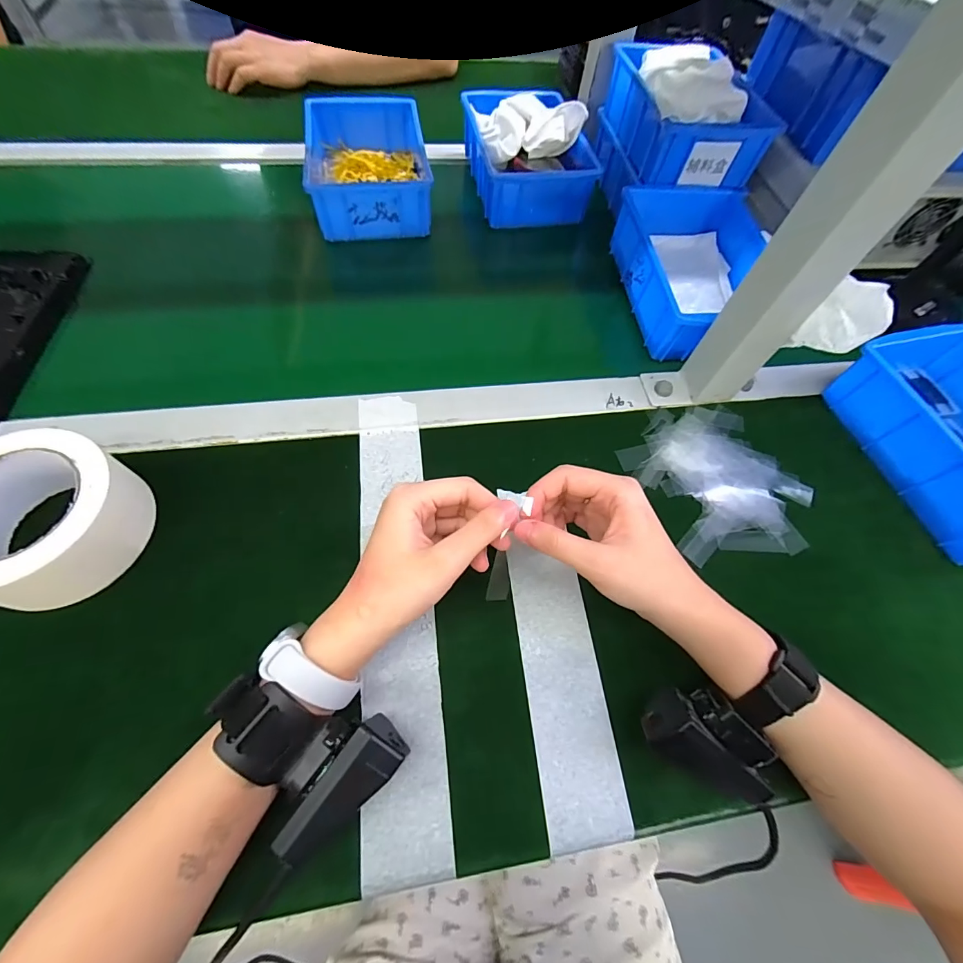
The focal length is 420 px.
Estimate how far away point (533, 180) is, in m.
0.51
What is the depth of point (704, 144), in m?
0.46
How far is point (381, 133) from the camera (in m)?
0.49
